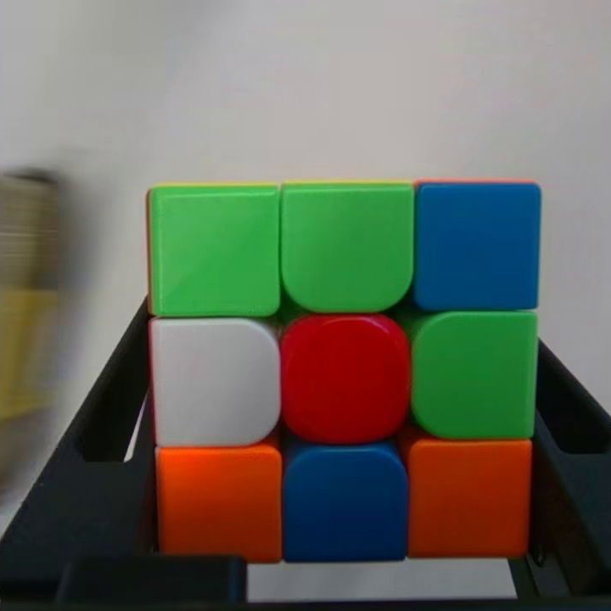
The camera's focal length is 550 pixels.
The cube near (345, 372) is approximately 0.7 inches in width.
